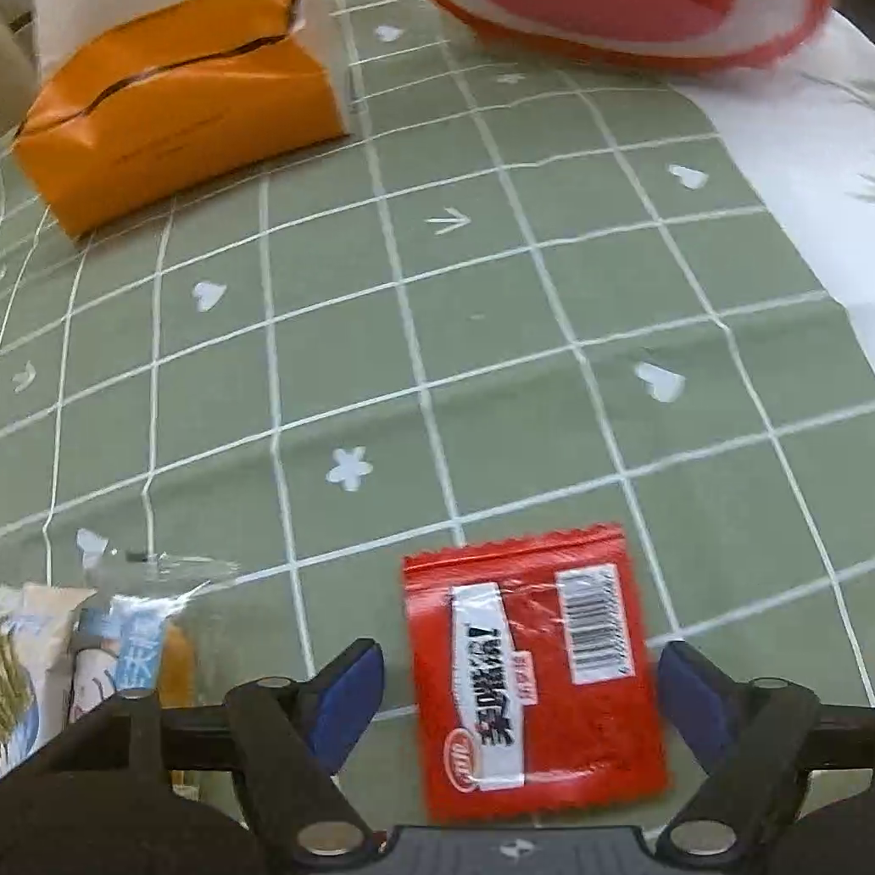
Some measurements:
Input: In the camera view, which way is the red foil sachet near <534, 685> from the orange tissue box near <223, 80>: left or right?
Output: right
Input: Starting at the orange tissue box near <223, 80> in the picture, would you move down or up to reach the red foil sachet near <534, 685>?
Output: down
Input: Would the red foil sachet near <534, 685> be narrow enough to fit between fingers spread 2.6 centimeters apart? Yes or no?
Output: No
